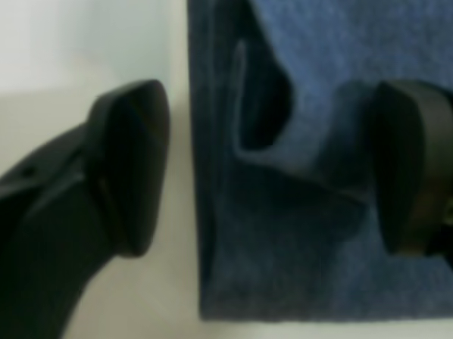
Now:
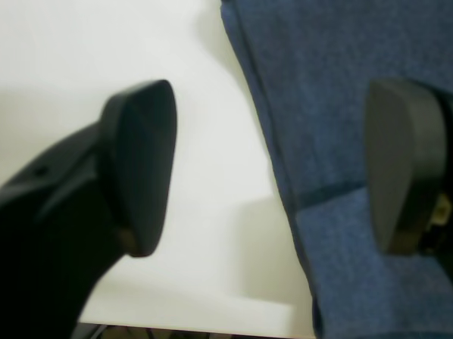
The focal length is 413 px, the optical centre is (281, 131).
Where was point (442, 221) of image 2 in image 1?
on the gripper
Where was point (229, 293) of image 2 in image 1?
out of view
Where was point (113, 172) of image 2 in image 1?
on the gripper
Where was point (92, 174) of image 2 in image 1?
on the gripper
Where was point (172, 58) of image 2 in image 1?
out of view
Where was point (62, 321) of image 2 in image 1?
on the gripper
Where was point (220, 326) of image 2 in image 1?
out of view
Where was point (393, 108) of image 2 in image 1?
on the gripper
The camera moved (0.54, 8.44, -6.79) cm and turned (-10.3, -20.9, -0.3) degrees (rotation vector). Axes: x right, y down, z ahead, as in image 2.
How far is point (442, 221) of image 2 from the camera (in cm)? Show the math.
Same point in image 1: it moves with the camera, so can't triangulate
Depth by eye ~ 8.3 cm
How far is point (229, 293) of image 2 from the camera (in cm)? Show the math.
Same point in image 1: out of view, so can't triangulate
Depth by eye ~ 23.9 cm
